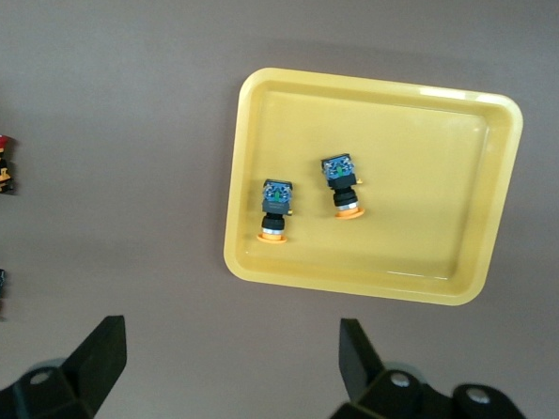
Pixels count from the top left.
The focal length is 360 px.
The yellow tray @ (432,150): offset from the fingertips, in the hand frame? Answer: Right 0.230 metres / up 0.081 metres / forward 0.301 metres.
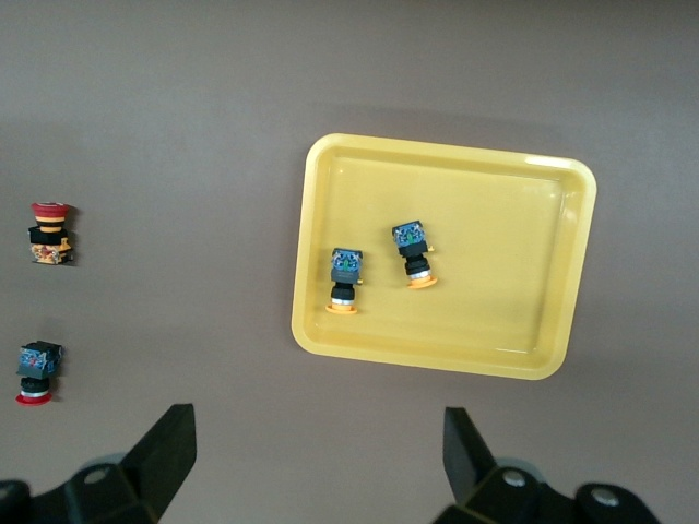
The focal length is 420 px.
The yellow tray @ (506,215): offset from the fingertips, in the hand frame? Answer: Right 0.201 metres / up 0.077 metres / forward 0.357 metres.
